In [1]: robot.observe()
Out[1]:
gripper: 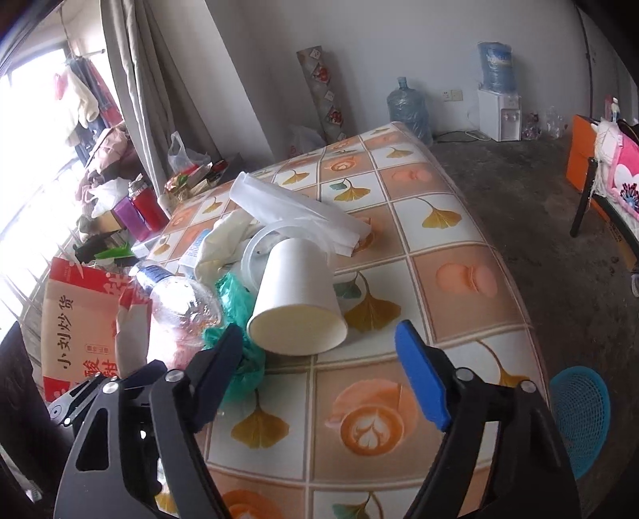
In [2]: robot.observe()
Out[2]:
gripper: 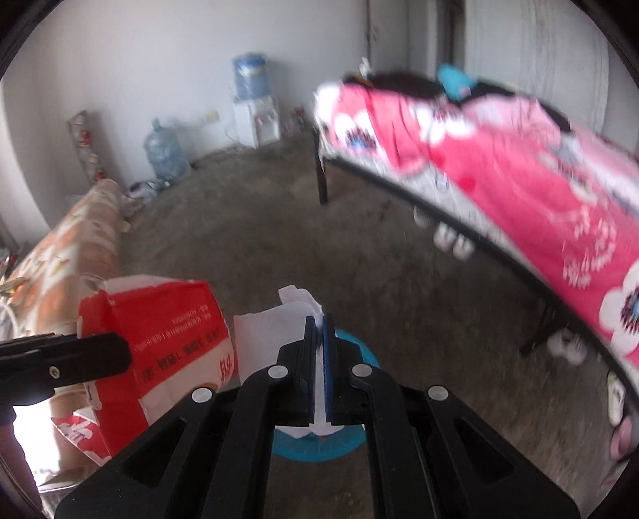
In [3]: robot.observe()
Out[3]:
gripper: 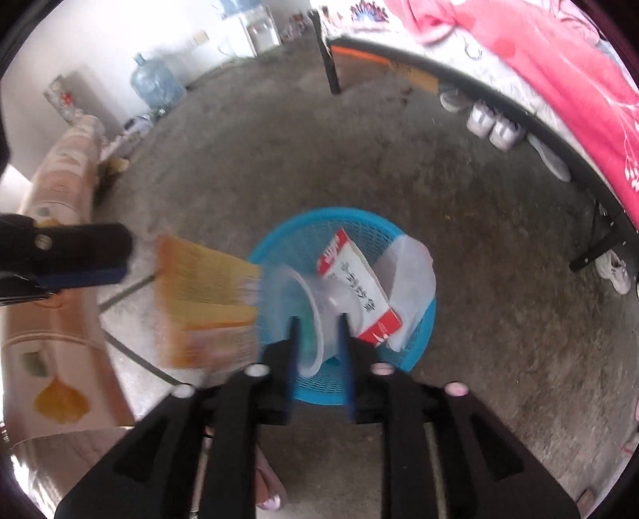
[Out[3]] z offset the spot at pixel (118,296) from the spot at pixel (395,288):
344 mm
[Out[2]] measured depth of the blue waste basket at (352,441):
322 mm
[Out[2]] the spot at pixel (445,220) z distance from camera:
630 mm
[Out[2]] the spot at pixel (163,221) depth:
1154 mm
